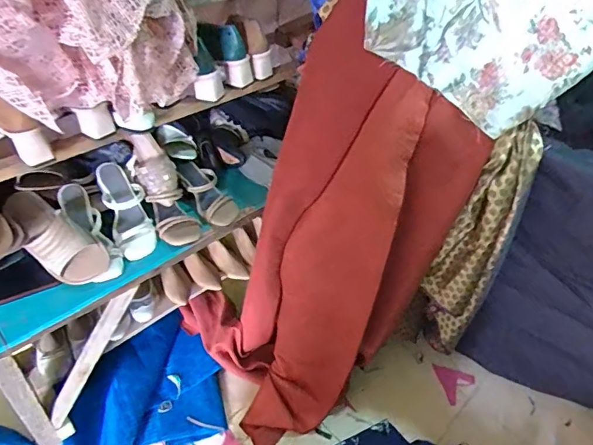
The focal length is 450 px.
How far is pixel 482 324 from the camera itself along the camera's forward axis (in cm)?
117.3

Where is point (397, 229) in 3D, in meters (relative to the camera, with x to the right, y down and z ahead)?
(0.224, 0.016, 0.995)

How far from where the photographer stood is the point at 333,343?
3.915ft

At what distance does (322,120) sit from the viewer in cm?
93.0

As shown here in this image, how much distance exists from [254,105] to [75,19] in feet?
1.82

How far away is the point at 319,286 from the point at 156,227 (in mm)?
444

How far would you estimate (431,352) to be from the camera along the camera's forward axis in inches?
56.67

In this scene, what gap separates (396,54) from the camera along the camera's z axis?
813mm

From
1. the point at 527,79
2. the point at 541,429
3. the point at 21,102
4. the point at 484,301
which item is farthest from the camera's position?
the point at 541,429

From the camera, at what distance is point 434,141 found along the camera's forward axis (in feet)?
2.90

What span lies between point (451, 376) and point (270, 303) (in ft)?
2.07

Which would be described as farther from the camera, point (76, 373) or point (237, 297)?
point (237, 297)

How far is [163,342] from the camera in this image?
135.0 centimetres

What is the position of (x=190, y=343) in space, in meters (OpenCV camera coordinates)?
(-0.322, 0.370, 1.358)

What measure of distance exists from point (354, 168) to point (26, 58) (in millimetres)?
595

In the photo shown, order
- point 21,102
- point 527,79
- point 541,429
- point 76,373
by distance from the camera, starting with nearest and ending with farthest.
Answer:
point 21,102 < point 527,79 < point 76,373 < point 541,429

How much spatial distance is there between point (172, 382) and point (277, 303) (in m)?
0.39

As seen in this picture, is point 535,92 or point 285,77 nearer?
point 535,92

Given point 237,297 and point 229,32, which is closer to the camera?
point 229,32

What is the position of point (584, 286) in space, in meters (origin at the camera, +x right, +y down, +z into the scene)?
(0.629, 0.139, 0.974)

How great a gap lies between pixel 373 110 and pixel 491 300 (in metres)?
0.59

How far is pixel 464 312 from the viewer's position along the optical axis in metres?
1.12

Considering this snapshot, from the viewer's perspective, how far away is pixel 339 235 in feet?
3.45
